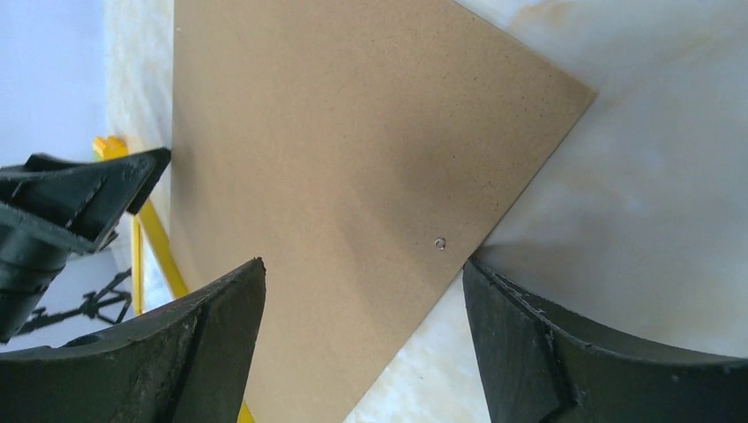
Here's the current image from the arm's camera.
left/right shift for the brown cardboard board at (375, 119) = right 5 mm
